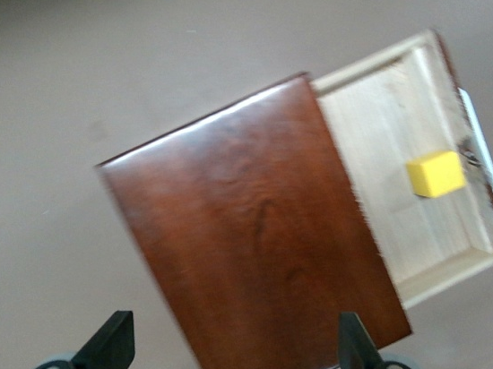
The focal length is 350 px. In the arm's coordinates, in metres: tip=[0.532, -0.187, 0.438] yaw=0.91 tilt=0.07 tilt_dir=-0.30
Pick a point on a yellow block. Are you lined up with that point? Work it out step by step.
Yellow block: pixel (436, 174)
Spot straight below the gripper: (244, 212)
Error right in the image ~ 0.252 m
Error up in the image ~ 0.034 m
Image right, in the arm's axes = (cos(yaw), sin(yaw)) = (cos(0.91), sin(0.91)) = (0.614, 0.790)
Image up, in the arm's axes = (-sin(yaw), cos(yaw)) = (-0.790, 0.614)
Move = error right * image right + error up * image up = 0.252 * (0.614, 0.790) + 0.034 * (-0.790, 0.614) = (0.128, 0.220) m
Goal = tip + move = (0.532, -0.187) + (0.128, 0.220) = (0.660, 0.033) m
Length of the move = sqrt(0.128**2 + 0.220**2) = 0.255 m
Lined up (within 0.02 m)? 0.255 >= 0.02, so no
